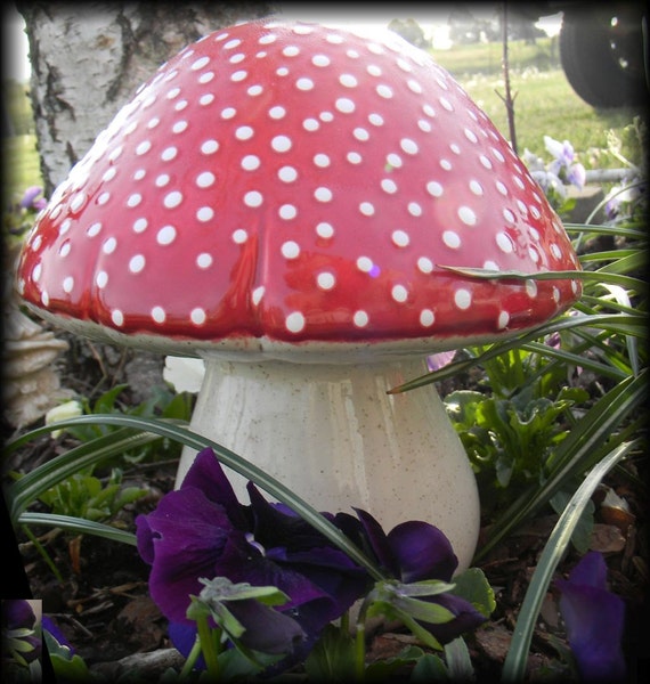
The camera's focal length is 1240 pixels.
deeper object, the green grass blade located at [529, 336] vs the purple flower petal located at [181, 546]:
The green grass blade.
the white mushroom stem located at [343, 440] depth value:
0.491 meters.
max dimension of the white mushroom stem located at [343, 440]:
0.117 meters.
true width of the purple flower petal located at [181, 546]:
0.028 meters.
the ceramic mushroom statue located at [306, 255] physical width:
0.186 meters.
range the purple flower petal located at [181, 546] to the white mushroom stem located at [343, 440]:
0.107 meters.
